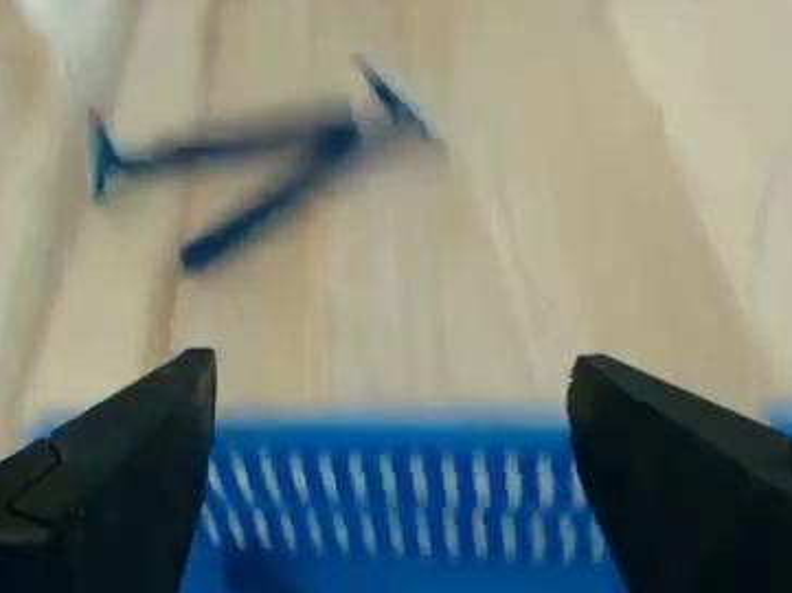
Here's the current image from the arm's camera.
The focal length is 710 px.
Which way is the blue bin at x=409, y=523, left or right of the gripper jaws?
right
Would the gripper still be short of the blue bin after advancing 8cm in the direction it points?
no
